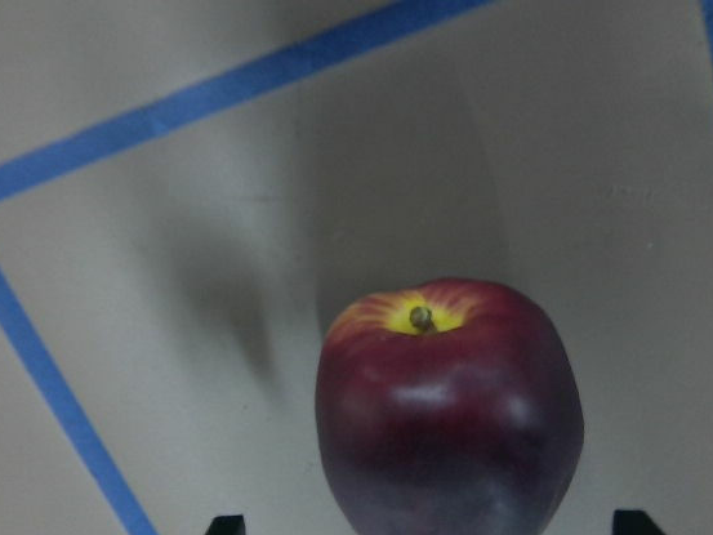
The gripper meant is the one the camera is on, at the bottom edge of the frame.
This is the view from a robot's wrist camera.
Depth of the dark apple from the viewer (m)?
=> Roughly 0.154 meters from the viewpoint.
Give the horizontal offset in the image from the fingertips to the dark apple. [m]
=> I'd say 0.005 meters to the right.
